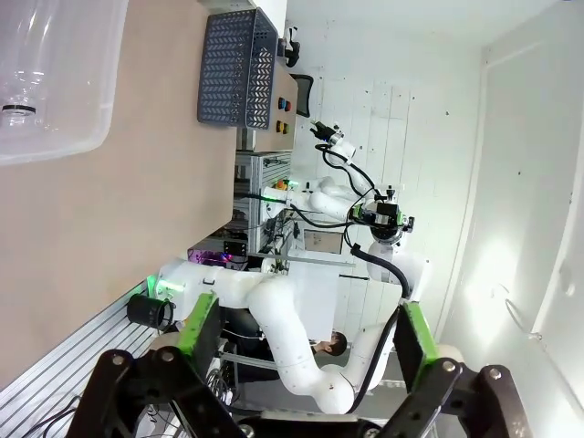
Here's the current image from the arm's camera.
[INFO] the surface at column 238, row 238 camera depth: 209 centimetres
[INFO] the surface at column 370, row 292 observed depth: 332 centimetres
[INFO] estimated depth of the surface at column 133, row 61: 48 centimetres
[INFO] camera distance the surface at column 334, row 109 minus the surface at column 318, row 303: 90 centimetres
[INFO] Distance (the surface at column 403, row 15, the surface at column 334, row 109): 118 centimetres
